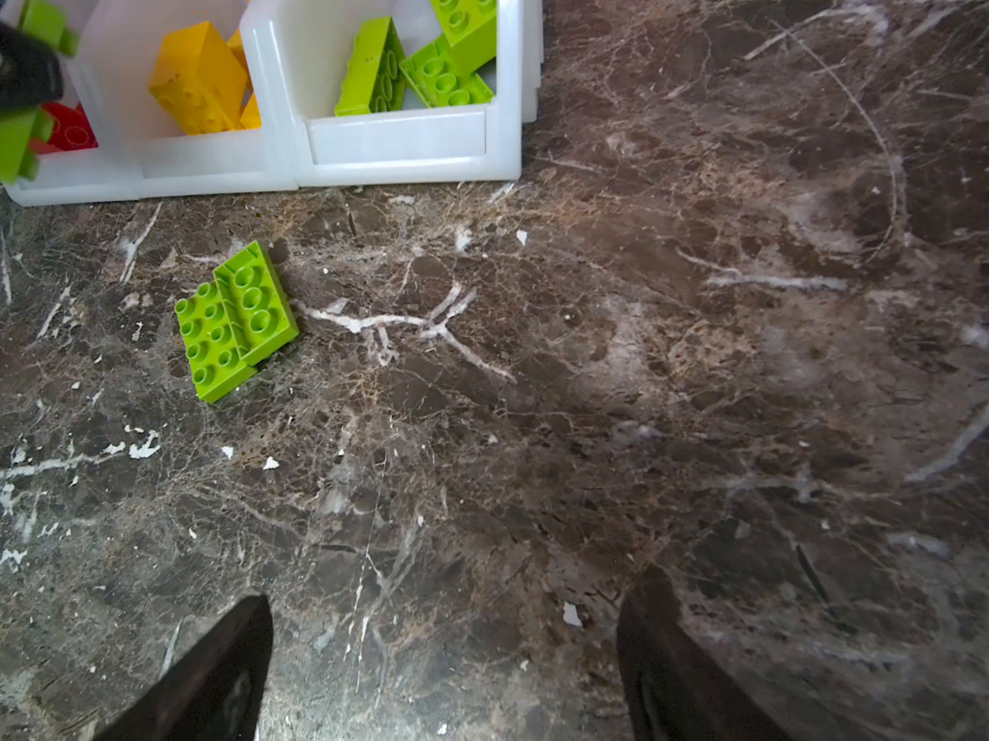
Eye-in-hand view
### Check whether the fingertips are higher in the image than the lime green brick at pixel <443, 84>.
No.

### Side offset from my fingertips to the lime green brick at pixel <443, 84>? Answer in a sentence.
The TCP must translate sideways to align with the lime green brick at pixel <443, 84>, by 0.5 cm right.

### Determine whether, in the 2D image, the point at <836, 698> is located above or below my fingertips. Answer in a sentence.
The point at <836, 698> appears below the fingertips in the 2D image.

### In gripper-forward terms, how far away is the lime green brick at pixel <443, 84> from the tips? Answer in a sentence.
The approach-axis offset between the TCP and the lime green brick at pixel <443, 84> is 22.3 cm.

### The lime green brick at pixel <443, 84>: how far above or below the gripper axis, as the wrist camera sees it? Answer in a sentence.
From the hand camera's perspective, the lime green brick at pixel <443, 84> is offset from the gripper centerline by 11.7 cm up.

